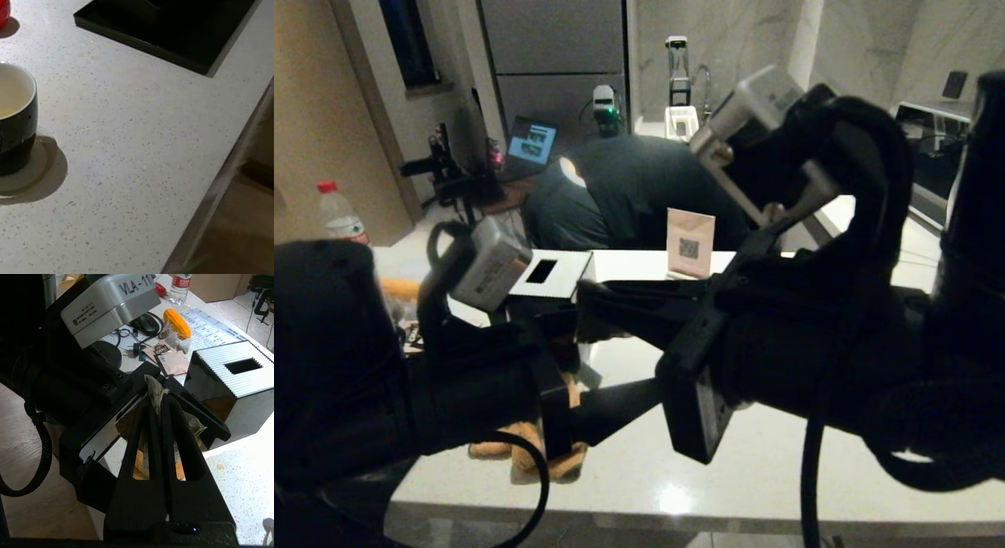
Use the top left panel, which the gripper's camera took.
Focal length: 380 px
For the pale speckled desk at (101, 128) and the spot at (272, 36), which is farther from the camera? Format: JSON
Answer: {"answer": "spot at (272, 36)"}
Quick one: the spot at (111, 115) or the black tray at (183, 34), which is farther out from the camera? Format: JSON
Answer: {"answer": "black tray at (183, 34)"}
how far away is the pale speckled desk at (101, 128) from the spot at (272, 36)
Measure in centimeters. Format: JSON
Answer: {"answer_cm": 38.0}
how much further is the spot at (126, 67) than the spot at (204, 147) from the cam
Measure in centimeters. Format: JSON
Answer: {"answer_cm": 8.8}
